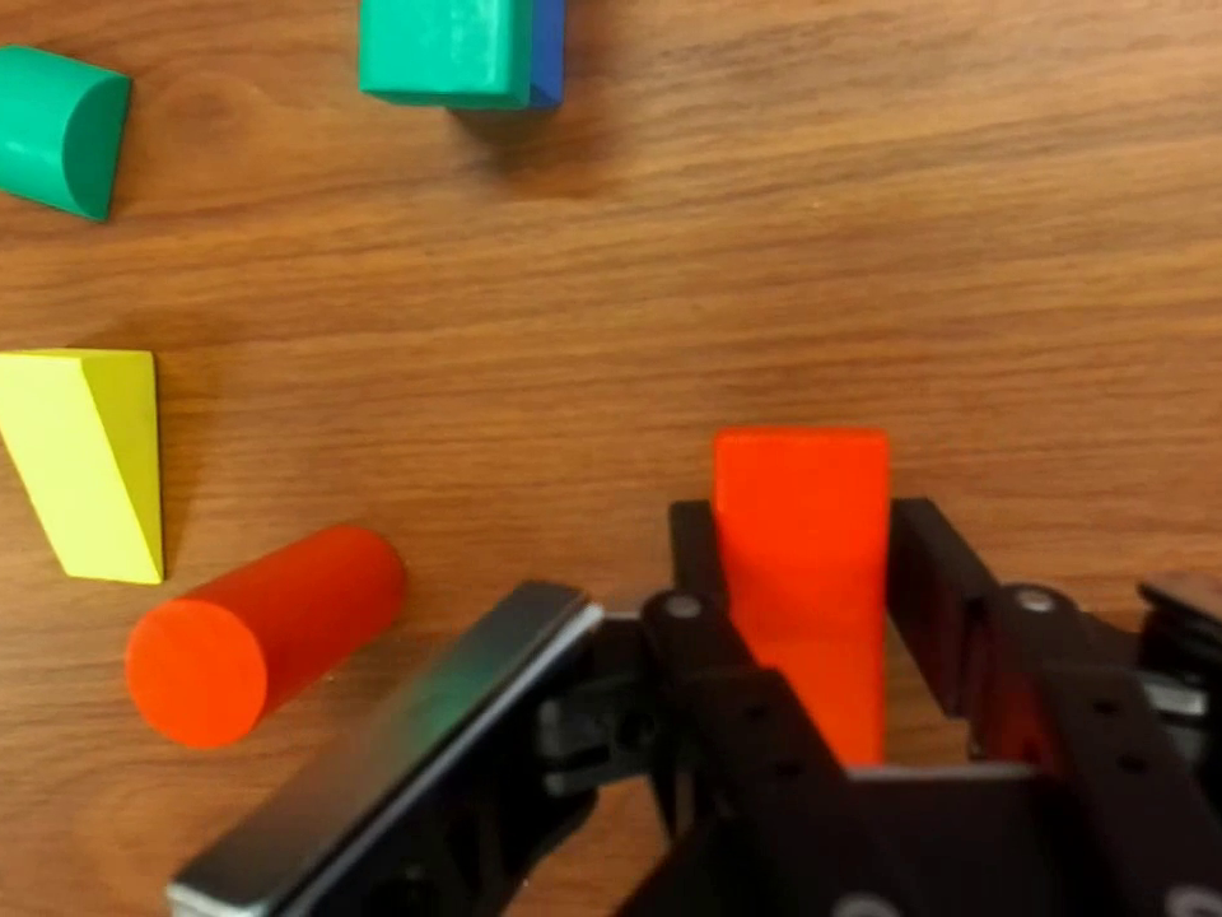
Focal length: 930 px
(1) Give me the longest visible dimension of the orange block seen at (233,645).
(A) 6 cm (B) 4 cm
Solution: A
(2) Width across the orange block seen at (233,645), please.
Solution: 3 cm
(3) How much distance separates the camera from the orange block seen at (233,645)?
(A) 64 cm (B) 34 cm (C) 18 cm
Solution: C
